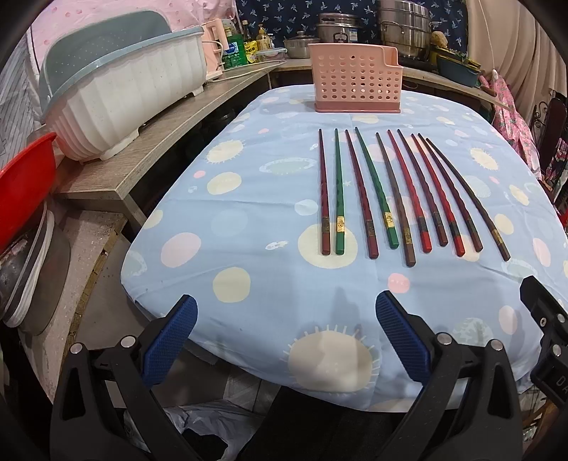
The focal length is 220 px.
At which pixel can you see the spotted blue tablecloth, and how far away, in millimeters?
(256, 198), 247 millimeters

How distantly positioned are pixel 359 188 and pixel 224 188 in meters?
0.164

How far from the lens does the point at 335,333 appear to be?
0.467ft

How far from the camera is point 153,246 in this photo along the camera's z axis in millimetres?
222

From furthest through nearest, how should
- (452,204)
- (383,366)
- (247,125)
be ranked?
(247,125), (452,204), (383,366)

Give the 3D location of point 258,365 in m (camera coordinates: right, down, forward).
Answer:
(-0.020, 0.105, 0.146)

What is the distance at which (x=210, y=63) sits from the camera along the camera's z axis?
23.56 inches

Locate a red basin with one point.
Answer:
(21, 188)

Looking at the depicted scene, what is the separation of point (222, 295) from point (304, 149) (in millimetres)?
229

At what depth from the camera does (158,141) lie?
27.1 centimetres

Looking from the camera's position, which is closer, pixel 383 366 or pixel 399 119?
pixel 383 366

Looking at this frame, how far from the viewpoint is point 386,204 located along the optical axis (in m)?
0.207

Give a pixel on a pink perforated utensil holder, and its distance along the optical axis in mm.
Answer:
(355,83), 332 mm

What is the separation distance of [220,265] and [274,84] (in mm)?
926

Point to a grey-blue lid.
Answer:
(112, 42)

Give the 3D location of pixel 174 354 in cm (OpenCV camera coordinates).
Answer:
(-5.0, 5.6, 7.7)

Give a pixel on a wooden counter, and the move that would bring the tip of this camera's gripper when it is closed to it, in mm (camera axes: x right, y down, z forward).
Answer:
(149, 148), offset (-198, -154, 129)

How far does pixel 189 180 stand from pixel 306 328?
0.261 metres

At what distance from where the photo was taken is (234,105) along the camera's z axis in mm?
679

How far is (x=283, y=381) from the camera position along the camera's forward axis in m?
0.140

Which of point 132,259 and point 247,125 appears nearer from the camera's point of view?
point 132,259

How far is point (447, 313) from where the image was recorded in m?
0.130
